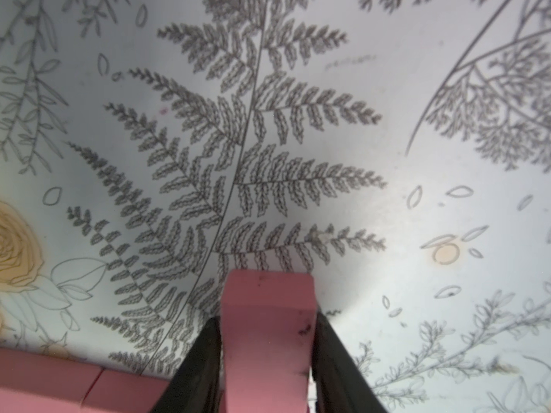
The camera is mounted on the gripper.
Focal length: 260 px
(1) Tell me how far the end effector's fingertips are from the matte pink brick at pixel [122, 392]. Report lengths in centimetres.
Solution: About 6.6 centimetres.
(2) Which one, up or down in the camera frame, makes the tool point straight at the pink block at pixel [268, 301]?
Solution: Up.
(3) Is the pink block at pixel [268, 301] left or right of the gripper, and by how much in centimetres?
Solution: Right: 0.1 centimetres.
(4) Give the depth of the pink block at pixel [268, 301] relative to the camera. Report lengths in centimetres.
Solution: About 7.6 centimetres.
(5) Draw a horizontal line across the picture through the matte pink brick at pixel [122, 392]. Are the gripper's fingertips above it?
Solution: Yes.
